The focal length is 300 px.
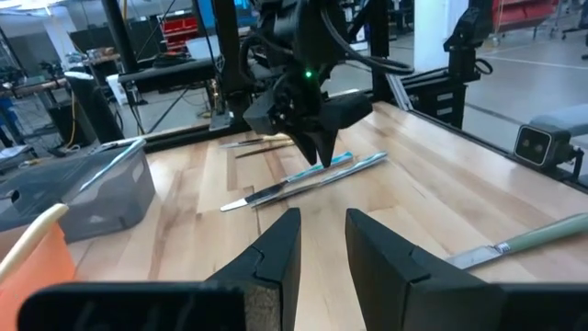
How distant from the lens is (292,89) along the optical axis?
1.207 ft

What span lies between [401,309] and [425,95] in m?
0.83

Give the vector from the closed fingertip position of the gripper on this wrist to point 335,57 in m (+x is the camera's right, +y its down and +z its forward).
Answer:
(0.030, -0.134, 0.198)

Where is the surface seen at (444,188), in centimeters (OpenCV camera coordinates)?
(19.3, 2.5, 38.8)

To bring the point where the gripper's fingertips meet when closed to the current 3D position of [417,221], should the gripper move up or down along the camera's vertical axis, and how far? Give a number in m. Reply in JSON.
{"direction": "down", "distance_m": 0.041}

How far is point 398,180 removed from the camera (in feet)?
1.39

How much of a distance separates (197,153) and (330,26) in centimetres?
45.9

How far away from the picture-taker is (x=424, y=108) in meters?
0.81

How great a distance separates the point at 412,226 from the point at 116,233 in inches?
15.62

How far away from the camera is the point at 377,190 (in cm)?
40.9

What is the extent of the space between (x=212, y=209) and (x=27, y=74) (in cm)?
600.8

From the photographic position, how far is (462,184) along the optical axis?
38.9 cm

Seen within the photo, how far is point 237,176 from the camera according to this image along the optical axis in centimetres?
52.1

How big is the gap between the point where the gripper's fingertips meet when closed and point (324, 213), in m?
0.28

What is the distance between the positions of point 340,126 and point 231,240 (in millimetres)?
189

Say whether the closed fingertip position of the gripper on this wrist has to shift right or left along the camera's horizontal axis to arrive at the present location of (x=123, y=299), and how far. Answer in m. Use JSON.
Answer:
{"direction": "left", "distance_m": 0.030}

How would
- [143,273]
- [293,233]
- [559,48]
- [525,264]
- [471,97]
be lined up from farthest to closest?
[559,48] → [471,97] → [143,273] → [525,264] → [293,233]

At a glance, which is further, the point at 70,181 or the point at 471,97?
the point at 471,97

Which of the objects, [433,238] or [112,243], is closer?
[433,238]

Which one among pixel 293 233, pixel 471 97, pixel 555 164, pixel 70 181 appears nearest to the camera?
pixel 293 233

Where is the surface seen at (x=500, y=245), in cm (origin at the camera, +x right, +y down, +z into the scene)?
(19.3, 7.2, 27.9)

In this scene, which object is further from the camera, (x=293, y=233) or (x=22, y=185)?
(x=22, y=185)

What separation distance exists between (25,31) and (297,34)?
6.19m

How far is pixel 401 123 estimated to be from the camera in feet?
2.04

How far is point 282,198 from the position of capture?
0.43 metres

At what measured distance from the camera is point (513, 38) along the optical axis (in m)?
5.40

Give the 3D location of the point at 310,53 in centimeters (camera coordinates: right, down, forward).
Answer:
(1.4, -11.6, 30.0)
